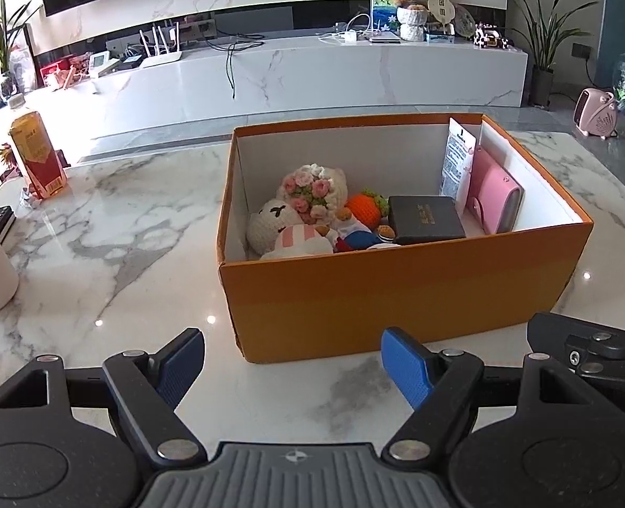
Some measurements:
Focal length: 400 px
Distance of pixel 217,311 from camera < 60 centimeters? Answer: Yes.
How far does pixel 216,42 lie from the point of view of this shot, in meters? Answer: The depth is 1.692 meters.
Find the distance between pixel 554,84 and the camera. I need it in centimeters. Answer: Depth: 192.8 centimeters.
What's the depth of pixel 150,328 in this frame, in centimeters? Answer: Its depth is about 35.1 centimeters.
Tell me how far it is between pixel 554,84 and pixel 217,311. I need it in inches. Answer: Estimated: 97.9 inches.
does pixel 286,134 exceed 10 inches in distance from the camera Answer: Yes.
